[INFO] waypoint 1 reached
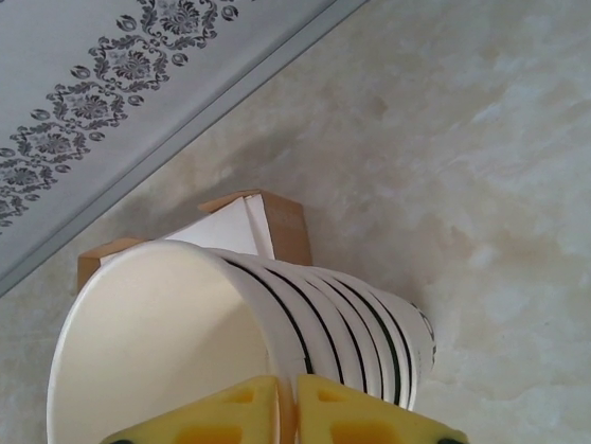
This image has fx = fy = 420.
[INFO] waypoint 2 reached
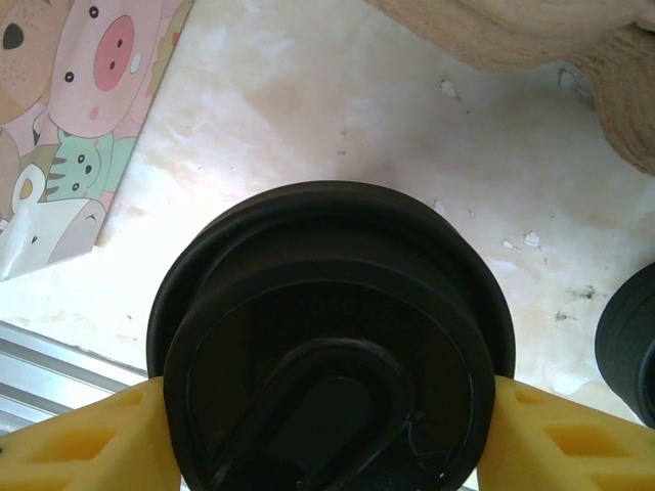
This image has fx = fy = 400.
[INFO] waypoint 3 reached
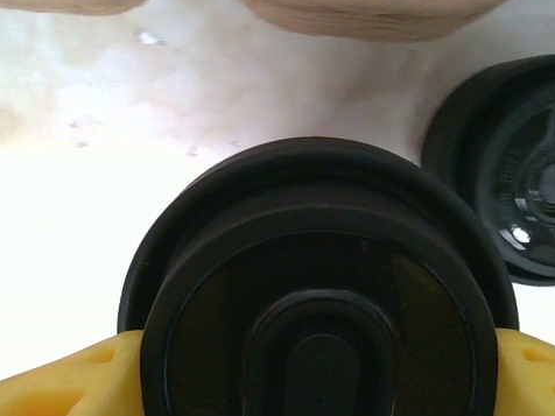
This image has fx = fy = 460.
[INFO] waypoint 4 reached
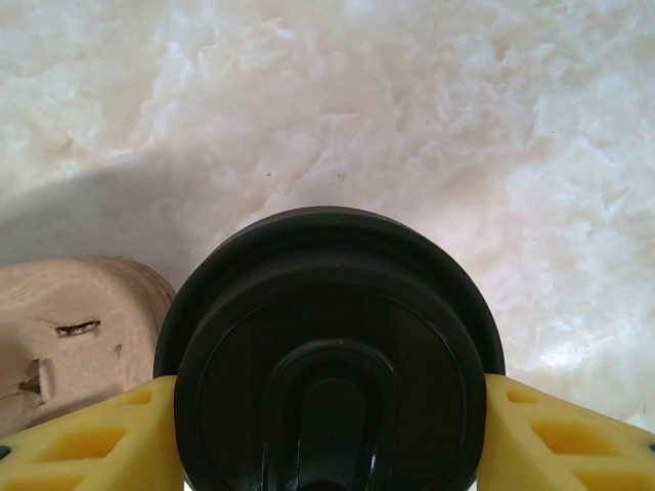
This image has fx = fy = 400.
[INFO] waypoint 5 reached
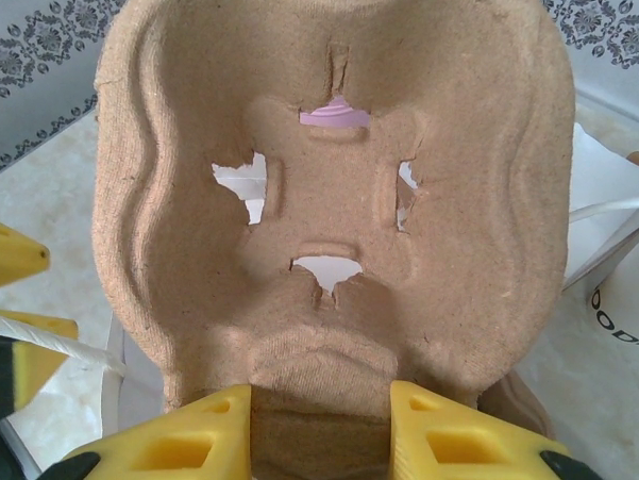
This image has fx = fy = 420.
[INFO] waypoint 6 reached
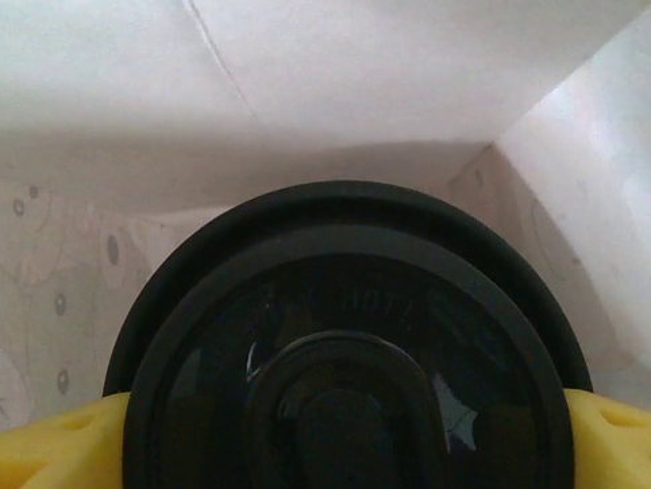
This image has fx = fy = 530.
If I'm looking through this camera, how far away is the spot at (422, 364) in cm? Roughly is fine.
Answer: About 8 cm.
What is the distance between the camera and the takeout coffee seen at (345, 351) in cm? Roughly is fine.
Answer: The camera is 8 cm from the takeout coffee seen at (345, 351).
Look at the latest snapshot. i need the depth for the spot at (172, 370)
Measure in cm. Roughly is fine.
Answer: That's 8 cm.
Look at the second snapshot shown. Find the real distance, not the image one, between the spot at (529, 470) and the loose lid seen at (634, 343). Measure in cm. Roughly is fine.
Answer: Roughly 15 cm.
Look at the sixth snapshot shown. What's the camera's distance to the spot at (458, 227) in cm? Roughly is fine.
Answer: That's 9 cm.
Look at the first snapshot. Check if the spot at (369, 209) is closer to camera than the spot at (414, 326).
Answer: Nope.
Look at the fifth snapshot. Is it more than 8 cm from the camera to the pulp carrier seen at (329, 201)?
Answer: Yep.
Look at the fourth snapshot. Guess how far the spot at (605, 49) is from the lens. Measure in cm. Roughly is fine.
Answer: It's about 24 cm away.
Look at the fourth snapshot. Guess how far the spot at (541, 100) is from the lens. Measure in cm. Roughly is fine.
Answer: About 24 cm from the camera.
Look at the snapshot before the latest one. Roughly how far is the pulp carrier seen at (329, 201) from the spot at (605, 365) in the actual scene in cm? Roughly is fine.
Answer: Just about 38 cm.
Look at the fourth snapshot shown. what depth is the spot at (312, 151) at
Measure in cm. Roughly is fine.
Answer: Close to 24 cm.
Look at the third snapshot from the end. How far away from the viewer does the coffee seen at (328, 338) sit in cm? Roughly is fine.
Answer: Looks like 8 cm.
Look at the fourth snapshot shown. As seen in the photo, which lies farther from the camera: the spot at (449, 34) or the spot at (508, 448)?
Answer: It would be the spot at (449, 34).
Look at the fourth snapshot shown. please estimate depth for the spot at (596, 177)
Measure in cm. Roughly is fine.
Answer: About 24 cm.
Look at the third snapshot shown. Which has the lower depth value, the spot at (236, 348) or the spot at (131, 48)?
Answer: The spot at (236, 348) is nearer.
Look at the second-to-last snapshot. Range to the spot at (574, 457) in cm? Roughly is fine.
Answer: Estimated at 35 cm.
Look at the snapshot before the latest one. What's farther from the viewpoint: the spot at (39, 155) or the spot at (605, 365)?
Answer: The spot at (39, 155), I'd say.
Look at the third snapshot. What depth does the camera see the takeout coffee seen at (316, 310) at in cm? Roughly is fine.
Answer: 8 cm, roughly.
